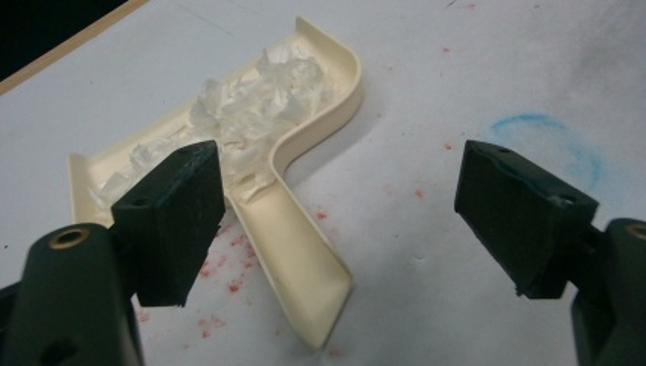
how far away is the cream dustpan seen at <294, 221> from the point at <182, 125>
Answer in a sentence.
The segment joining the point at <182, 125> and the cream dustpan seen at <294, 221> has a length of 115 mm.
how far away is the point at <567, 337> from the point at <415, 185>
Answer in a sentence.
The segment joining the point at <415, 185> and the point at <567, 337> has a length of 77 mm.
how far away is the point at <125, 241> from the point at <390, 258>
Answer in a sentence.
The segment joining the point at <390, 258> and the point at <125, 241> has a length of 98 mm.
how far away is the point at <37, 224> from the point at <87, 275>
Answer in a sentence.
The segment joining the point at <87, 275> and the point at <37, 224> has a length of 196 mm.
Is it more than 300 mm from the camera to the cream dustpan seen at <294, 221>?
no
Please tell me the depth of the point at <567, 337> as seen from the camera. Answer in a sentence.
Seen from the camera, the point at <567, 337> lies at a depth of 108 mm.
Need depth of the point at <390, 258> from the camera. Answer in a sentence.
In camera coordinates, the point at <390, 258> has a depth of 137 mm.
